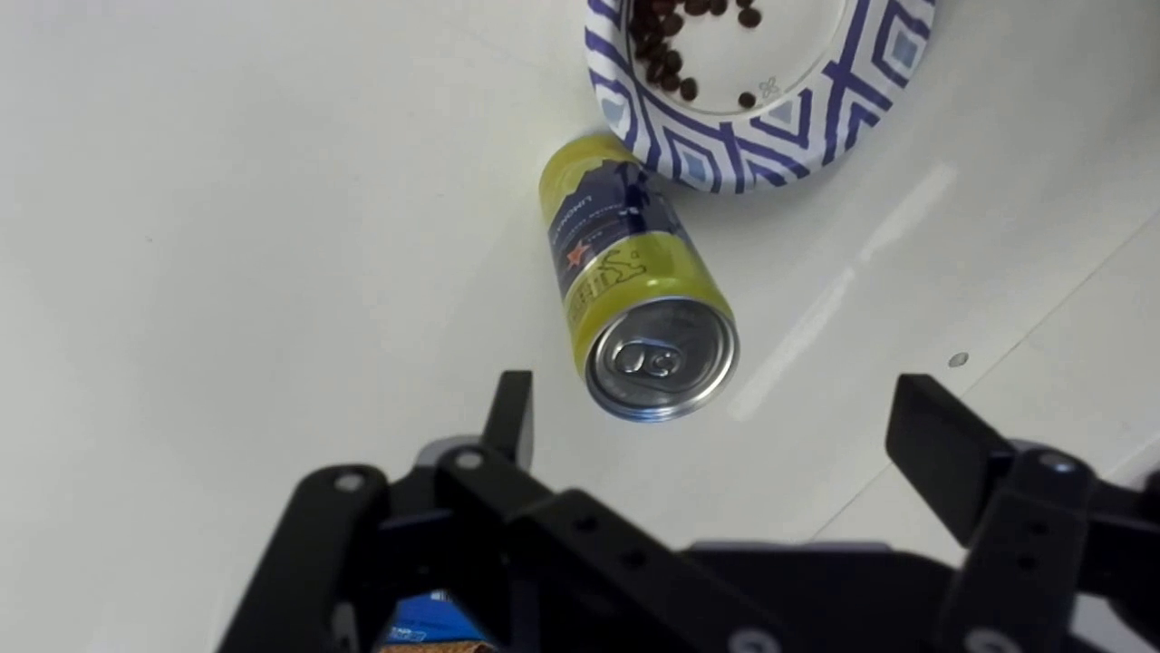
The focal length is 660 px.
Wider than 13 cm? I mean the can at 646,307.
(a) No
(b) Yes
(a) No
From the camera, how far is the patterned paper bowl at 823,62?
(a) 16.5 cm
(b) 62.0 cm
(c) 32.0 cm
(c) 32.0 cm
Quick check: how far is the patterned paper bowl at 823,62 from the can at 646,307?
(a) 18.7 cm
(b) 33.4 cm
(a) 18.7 cm
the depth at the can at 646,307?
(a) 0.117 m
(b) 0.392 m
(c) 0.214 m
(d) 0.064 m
(c) 0.214 m
